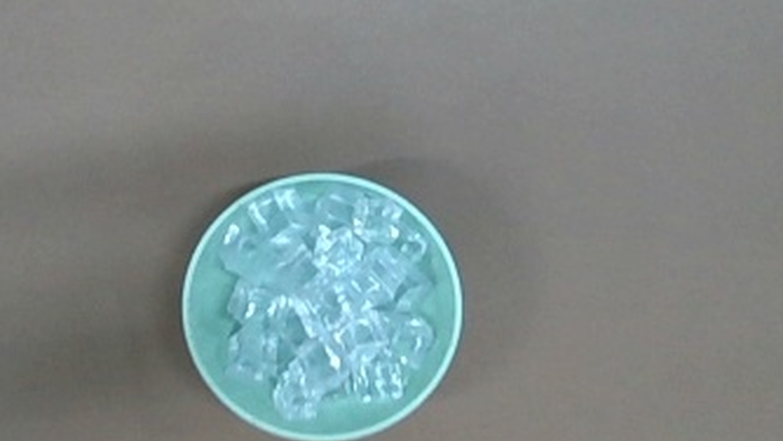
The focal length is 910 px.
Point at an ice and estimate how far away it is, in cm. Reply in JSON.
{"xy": [329, 303], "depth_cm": 44.5}
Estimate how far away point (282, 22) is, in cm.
45.8
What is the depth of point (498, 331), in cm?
49.0
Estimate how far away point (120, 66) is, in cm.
46.5
